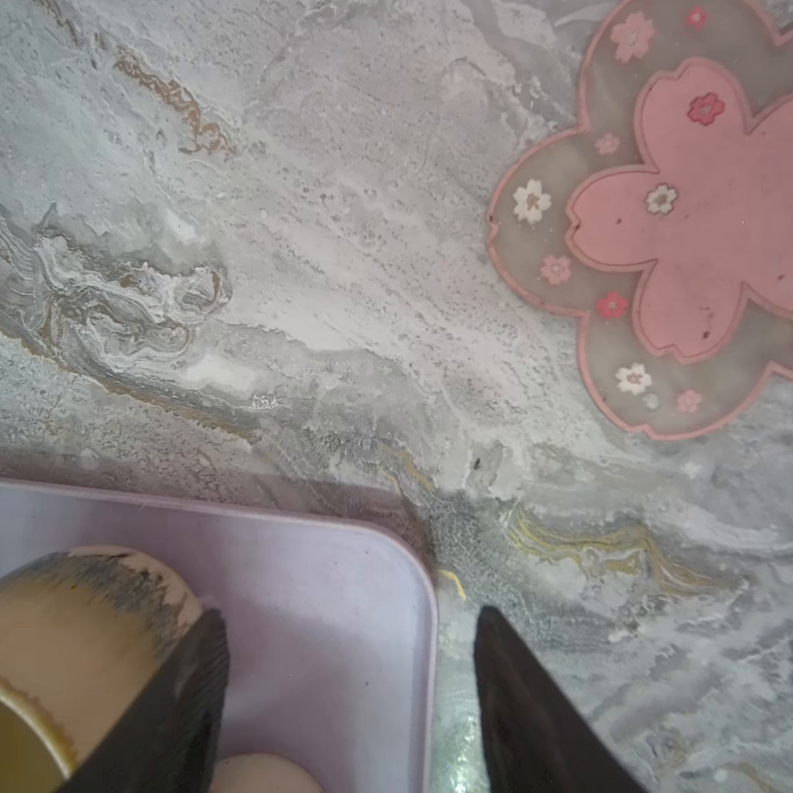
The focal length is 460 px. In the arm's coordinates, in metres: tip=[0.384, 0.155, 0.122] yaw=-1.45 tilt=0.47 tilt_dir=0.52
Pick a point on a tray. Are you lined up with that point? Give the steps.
Tray: at (323, 594)
Where the gripper would land: (390, 486)
Offset right in the picture ≈ -0.030 m
Offset up in the picture ≈ -0.047 m
Picture right, in the arm's axes = (cos(yaw), sin(yaw)) = (cos(-1.45), sin(-1.45)) = (0.121, -0.993)
Picture up, in the arm's axes = (-sin(yaw), cos(yaw)) = (0.993, 0.121)
Move = offset right × picture right + offset up × picture up = -0.030 × (0.121, -0.993) + (-0.047) × (0.993, 0.121) = (-0.050, 0.024) m
Target = tip + move = (0.384, 0.155) + (-0.050, 0.024) = (0.334, 0.179) m
Distance to move = √((-0.050)² + 0.024²) = 0.055 m
Lined up (within 0.02 m)? 0.055 ≥ 0.02, so no
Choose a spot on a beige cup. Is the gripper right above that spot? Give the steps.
Beige cup: at (20, 682)
Where the gripper would land: (390, 486)
Offset right in the picture ≈ -0.099 m
Offset up in the picture ≈ -0.035 m
Picture right, in the arm's axes = (cos(yaw), sin(yaw)) = (cos(-1.45), sin(-1.45)) = (0.121, -0.993)
Picture up, in the arm's axes = (-sin(yaw), cos(yaw)) = (0.993, 0.121)
Move = offset right × picture right + offset up × picture up = -0.099 × (0.121, -0.993) + (-0.035) × (0.993, 0.121) = (-0.047, 0.094) m
Target = tip + move = (0.384, 0.155) + (-0.047, 0.094) = (0.337, 0.249) m
Distance to move = √((-0.047)² + 0.094²) = 0.105 m
Lined up (within 0.02 m)? 0.105 ≥ 0.02, so no
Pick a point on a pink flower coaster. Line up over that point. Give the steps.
Pink flower coaster: at (721, 222)
Where the gripper would land: (390, 486)
Offset right in the picture ≈ 0.121 m
Offset up in the picture ≈ 0.098 m
Picture right, in the arm's axes = (cos(yaw), sin(yaw)) = (cos(-1.45), sin(-1.45)) = (0.121, -0.993)
Picture up, in the arm's axes = (-sin(yaw), cos(yaw)) = (0.993, 0.121)
Move = offset right × picture right + offset up × picture up = 0.121 × (0.121, -0.993) + 0.098 × (0.993, 0.121) = (0.112, -0.108) m
Target = tip + move = (0.384, 0.155) + (0.112, -0.108) = (0.496, 0.047) m
Distance to move = √(0.112² + (-0.108)²) = 0.156 m
Lined up before moving (within 0.02 m)? 0.156 ≥ 0.02, so no
